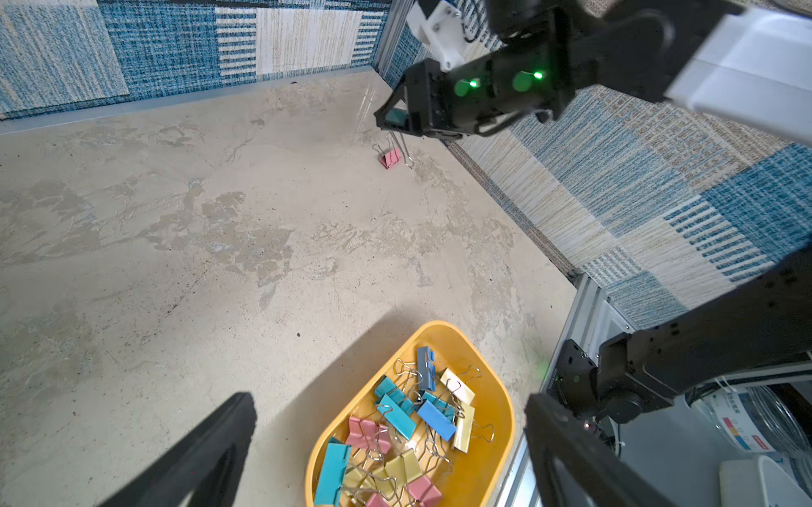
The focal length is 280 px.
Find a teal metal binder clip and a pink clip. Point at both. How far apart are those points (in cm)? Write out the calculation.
Teal metal binder clip: at (387, 407), depth ≈ 33.6 cm
Pink clip: at (368, 435), depth ≈ 31.8 cm
Offset in the image plane ≈ 3.0 cm
Depth offset = 33.6 − 31.8 = 1.8 cm
Distance = √(offset in the image plane² + depth offset²) = √(3.0² + 1.8²) = 3.5 cm
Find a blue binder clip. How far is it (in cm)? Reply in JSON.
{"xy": [426, 372], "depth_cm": 38.3}
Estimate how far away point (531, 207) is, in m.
0.681
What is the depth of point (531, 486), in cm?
38.6
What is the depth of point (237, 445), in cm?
8.4
